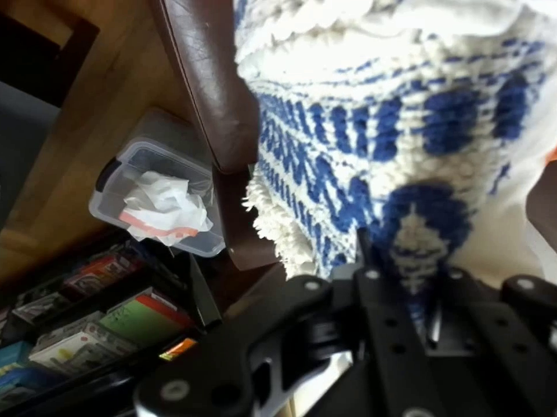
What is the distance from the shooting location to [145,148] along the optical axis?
1.198 m

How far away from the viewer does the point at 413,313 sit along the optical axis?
135mm

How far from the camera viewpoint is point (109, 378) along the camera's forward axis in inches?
56.42

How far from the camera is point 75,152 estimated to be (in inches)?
59.26

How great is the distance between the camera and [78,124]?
1.436 m

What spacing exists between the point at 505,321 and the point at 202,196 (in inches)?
46.31

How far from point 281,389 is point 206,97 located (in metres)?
0.861

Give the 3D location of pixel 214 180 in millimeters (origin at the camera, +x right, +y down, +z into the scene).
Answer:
(-162, -71, 1106)

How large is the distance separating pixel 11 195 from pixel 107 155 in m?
0.528

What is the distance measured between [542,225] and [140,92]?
1223 millimetres

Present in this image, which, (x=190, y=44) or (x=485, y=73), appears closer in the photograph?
(x=485, y=73)

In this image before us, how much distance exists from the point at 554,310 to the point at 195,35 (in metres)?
0.822

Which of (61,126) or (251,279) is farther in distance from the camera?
(251,279)

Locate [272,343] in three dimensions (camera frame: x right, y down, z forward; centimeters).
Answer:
(-0.1, 3.2, 10.0)

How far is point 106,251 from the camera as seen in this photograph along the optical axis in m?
1.687

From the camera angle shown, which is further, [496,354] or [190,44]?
[190,44]

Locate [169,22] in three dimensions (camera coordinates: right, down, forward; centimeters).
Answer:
(-19.8, -34.1, 79.7)

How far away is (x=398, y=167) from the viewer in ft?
0.430

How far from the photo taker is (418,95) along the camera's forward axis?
0.392 ft

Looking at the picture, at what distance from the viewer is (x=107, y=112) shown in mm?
1419

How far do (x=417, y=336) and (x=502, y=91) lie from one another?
7.2 cm

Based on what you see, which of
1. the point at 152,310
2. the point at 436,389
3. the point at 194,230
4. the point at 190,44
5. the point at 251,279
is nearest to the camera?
the point at 436,389

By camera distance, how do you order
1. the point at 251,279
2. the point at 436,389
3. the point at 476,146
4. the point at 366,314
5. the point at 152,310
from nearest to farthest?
the point at 436,389, the point at 366,314, the point at 476,146, the point at 152,310, the point at 251,279
